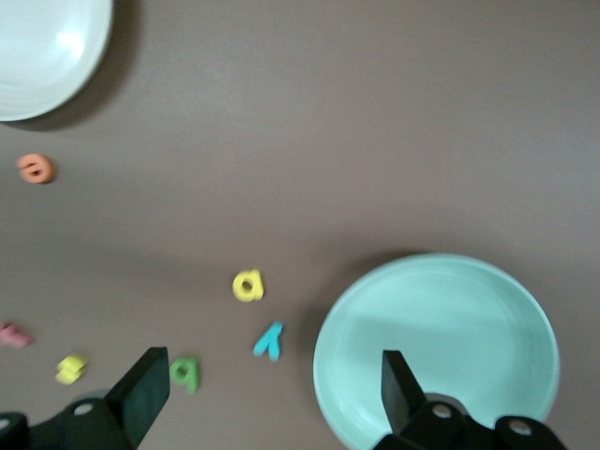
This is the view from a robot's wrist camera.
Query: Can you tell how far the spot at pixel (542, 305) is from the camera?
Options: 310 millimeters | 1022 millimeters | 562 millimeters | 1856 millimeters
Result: 310 millimeters
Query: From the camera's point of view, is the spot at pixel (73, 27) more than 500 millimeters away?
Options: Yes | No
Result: No
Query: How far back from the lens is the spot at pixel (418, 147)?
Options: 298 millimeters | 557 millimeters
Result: 298 millimeters
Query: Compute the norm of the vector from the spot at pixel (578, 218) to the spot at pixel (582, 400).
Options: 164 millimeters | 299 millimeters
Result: 164 millimeters
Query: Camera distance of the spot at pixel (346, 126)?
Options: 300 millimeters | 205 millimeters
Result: 300 millimeters
